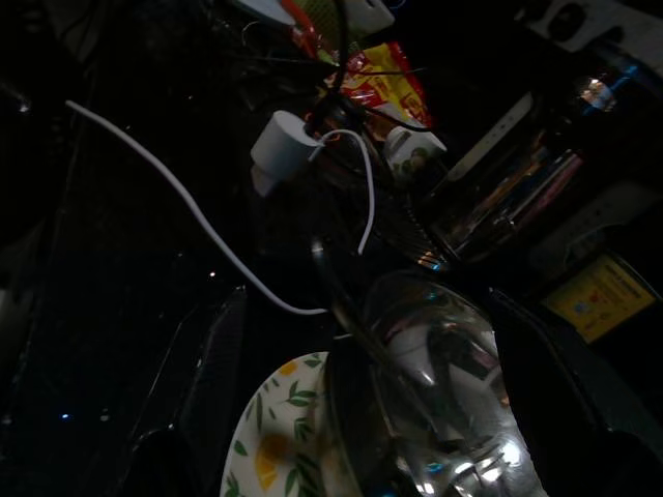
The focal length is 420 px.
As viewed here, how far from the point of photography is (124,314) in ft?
0.605

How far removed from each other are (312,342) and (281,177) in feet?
0.384

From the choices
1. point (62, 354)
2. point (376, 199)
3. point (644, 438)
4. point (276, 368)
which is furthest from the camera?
point (376, 199)

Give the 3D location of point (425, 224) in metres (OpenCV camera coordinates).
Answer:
(0.102, -0.021, 0.455)

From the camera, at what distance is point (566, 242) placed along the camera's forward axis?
42.4 cm

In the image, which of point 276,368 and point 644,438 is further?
point 276,368

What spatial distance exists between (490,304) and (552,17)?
86.2cm

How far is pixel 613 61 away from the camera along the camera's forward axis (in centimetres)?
34.3

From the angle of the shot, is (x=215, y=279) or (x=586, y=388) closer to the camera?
(x=586, y=388)

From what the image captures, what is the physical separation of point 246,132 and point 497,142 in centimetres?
25.2

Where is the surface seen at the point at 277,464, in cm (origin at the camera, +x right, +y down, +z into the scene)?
(-2.3, 9.3, 17.5)

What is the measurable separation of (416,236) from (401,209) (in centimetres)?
4.3

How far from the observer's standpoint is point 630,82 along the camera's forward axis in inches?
13.29

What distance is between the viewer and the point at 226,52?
51.5 cm

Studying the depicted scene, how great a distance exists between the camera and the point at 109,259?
0.200 metres

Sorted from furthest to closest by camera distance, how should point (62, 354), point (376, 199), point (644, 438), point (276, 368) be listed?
point (376, 199)
point (276, 368)
point (62, 354)
point (644, 438)

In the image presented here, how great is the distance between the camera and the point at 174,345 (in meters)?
0.078

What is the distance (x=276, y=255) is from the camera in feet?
0.872

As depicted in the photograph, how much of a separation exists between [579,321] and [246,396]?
1.269 ft

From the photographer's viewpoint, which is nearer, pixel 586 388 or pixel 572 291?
pixel 586 388

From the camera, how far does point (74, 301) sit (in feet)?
0.571

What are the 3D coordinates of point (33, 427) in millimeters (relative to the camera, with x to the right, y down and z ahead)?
(-94, 58, 132)

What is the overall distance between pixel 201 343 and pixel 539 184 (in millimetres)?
396
